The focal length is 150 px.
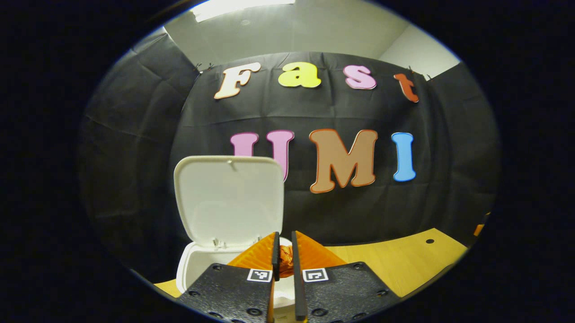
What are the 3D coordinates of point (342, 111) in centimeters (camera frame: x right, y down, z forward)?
(25.5, -27.0, 58.4)

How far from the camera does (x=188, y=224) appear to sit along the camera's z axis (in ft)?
0.601

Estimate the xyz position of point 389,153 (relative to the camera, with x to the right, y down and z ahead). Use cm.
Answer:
(47.5, -4.9, 54.1)

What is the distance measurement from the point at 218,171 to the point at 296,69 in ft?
2.564

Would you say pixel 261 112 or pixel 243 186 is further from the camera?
pixel 261 112

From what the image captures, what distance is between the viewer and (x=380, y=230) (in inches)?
21.49

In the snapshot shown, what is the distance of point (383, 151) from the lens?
0.546 meters

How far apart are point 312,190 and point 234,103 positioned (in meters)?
0.640

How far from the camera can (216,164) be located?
19.8 cm

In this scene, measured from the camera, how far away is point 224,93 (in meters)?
0.690

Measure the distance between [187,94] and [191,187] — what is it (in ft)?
3.089

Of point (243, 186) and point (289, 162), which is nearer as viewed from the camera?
point (243, 186)

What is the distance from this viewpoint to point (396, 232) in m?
0.523

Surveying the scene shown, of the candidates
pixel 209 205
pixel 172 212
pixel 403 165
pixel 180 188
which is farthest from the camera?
pixel 172 212

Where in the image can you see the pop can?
[285,257]

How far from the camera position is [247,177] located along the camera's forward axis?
22.3 cm

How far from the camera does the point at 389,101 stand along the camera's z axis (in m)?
0.533

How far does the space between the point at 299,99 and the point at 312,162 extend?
1.148 feet
